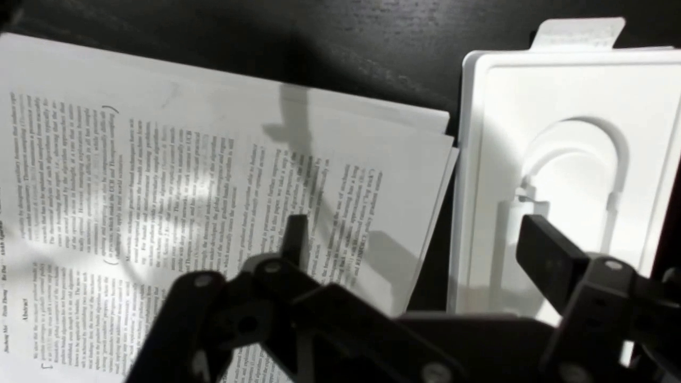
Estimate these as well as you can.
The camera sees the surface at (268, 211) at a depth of 8 in.
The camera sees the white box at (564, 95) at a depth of 7 in.
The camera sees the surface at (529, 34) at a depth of 7 in.
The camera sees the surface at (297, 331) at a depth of 4 in.
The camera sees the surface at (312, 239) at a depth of 8 in.
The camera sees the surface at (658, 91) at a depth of 7 in.
